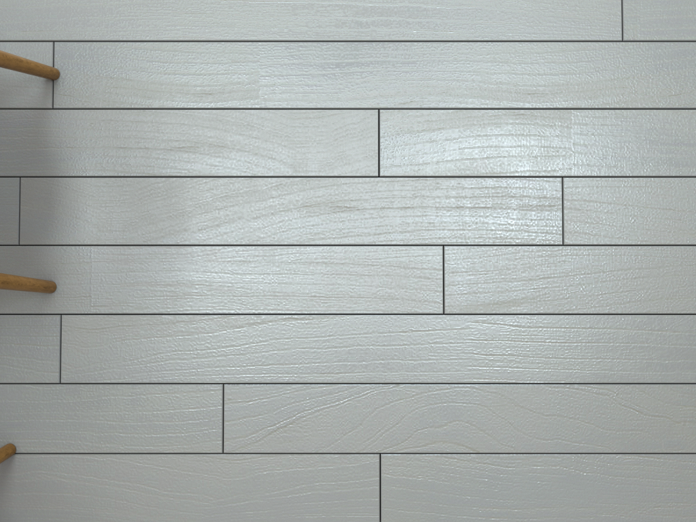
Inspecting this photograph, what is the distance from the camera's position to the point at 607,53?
3.80ft

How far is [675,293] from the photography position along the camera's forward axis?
114cm

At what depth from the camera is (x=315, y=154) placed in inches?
45.4

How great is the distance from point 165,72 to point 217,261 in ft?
1.24

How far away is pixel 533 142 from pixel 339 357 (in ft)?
1.81

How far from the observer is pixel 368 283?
3.76 ft

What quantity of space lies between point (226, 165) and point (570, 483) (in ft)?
2.91

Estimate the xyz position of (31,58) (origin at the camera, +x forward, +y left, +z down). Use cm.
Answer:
(116, 61, -36)

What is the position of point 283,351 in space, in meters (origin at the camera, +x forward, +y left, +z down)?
(1.14, 0.12, 0.21)

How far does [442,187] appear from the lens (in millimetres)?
1150

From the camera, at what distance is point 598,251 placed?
115 centimetres

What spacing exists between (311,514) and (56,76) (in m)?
0.96

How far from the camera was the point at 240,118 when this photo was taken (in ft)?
3.79

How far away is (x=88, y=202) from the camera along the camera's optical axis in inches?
45.3

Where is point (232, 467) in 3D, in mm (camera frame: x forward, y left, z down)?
(1134, 218, 422)

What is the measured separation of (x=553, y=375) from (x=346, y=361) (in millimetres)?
392

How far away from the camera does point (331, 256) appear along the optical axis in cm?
115

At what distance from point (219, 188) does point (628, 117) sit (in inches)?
31.3
